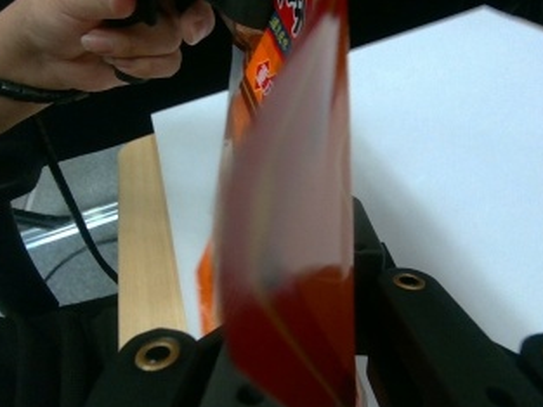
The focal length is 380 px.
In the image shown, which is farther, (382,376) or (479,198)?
(479,198)

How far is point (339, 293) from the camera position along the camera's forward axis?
7.0 cm

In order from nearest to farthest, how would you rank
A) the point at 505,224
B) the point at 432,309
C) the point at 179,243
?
the point at 432,309, the point at 505,224, the point at 179,243

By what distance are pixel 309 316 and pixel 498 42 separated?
0.531 meters

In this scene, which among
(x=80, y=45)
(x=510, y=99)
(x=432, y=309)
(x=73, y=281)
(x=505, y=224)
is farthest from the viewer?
(x=73, y=281)

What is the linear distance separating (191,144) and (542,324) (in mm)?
359

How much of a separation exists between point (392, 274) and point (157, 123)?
452 mm

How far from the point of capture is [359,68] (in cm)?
47.9

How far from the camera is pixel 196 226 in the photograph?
342mm

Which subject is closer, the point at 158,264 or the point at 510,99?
the point at 158,264

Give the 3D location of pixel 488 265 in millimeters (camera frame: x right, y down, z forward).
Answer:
(152, 44, 258)

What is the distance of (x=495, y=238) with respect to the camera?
0.272 metres

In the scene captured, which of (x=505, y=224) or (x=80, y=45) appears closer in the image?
(x=80, y=45)

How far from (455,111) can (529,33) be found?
19.7cm

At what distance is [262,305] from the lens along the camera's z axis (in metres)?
0.066

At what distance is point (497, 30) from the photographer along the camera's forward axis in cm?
48.3

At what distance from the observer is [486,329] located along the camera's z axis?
0.229 metres

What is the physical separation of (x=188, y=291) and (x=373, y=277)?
0.236 m

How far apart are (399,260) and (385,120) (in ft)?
0.590

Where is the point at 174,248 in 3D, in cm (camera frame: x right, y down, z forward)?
(-8.4, 3.9, 32.9)

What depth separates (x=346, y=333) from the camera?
6.8 centimetres

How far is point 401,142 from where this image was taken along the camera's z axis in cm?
36.5

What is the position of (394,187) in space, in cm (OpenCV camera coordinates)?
(10.8, -1.4, 32.6)
